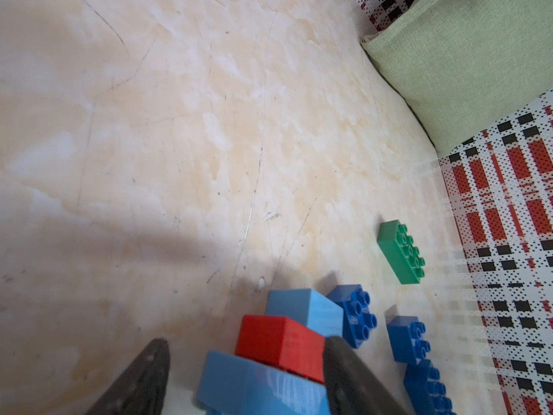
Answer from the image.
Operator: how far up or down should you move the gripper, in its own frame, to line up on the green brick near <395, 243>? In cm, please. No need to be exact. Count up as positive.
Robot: -6
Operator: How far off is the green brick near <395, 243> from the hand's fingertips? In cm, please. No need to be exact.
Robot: 23
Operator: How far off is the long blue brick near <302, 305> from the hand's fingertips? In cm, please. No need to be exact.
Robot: 5
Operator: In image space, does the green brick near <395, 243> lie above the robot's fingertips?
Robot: yes
